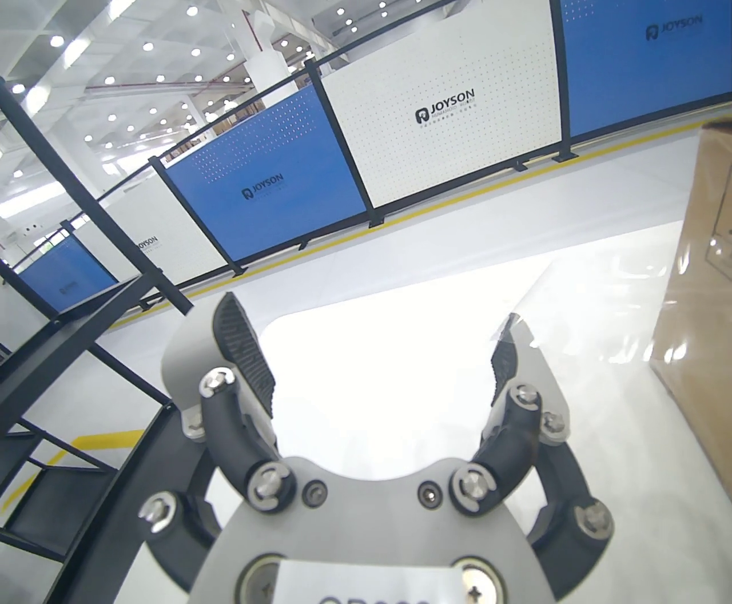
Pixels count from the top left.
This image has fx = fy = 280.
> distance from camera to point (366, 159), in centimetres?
The camera is 204.7 centimetres from point (366, 159).
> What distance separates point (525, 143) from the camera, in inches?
Depth: 76.5 inches.
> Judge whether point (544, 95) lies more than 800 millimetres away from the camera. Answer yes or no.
yes
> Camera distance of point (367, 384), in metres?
0.282 metres, roughly.
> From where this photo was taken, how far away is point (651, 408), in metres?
Somewhere near 0.167 metres.
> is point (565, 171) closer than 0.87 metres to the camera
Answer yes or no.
no
